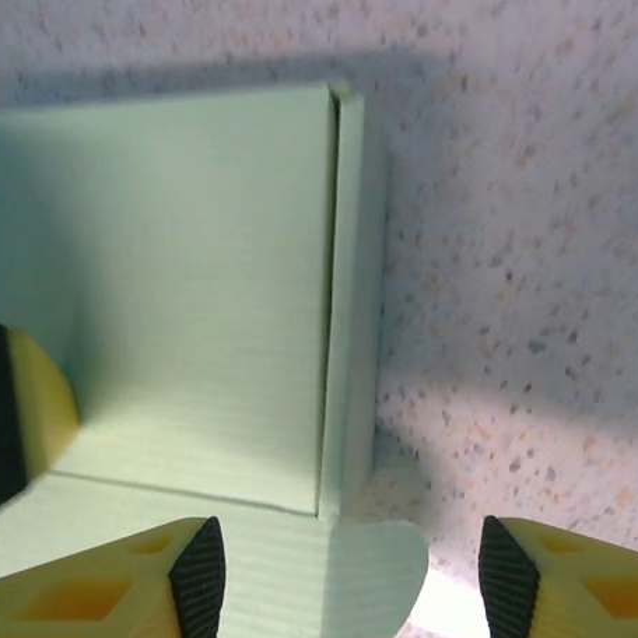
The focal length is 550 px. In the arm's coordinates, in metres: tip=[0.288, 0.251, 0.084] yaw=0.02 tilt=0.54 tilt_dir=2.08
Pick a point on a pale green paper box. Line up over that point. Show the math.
Pale green paper box: pixel (183, 245)
Where the gripper would land: (416, 459)
Gap right in the image ≈ -0.052 m
Gap up in the image ≈ 0.060 m
Image right, in the arm's axes = (cos(yaw), sin(yaw)) = (cos(0.02), sin(0.02)) = (1.000, 0.020)
Image up, in the arm's axes = (-sin(yaw), cos(yaw)) = (-0.020, 1.000)
Move = gap right × image right + gap up × image up = -0.052 × (1.000, 0.020) + 0.060 × (-0.020, 1.000) = (-0.053, 0.059) m
Goal = tip + move = (0.288, 0.251) + (-0.053, 0.059) = (0.235, 0.310) m
Length of the move = √((-0.053)² + 0.059²) = 0.079 m
Lined up before moving (within 0.02 m)? 0.079 ≥ 0.02, so no
